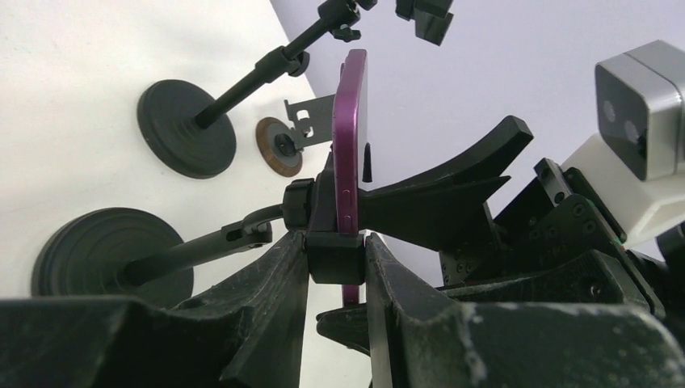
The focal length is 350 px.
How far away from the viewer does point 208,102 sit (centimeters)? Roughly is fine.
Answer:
40 centimeters
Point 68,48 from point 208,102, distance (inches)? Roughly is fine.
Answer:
5 inches
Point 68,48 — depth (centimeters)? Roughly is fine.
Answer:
30 centimeters
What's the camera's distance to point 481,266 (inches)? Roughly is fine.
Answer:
7 inches
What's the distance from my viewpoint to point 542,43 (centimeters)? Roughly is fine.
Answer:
57 centimeters
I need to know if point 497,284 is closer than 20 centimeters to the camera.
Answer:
yes
